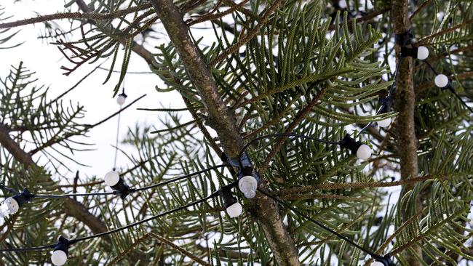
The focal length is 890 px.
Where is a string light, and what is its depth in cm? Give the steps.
Location: (230, 202)
Endpoints: (223, 187), (237, 216)
Span in the image = sqrt((237 - 223)^2 + (216 - 187)^2) = 32 px
Real span: about 9.1 cm
Depth = focal length * real span / span in the image = 890 * 9.1 / 32 = 253.1 cm
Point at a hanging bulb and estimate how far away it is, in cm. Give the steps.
Location: (356, 147)
Endpoints: (342, 139), (370, 155)
Span in the image = sqrt((370 - 342)^2 + (155 - 139)^2) = 32 px
Real span: about 9.4 cm
Depth = focal length * real span / span in the image = 890 * 9.4 / 32 = 261.4 cm
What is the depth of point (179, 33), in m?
2.41
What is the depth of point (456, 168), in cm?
280.5
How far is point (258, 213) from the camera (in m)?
2.60
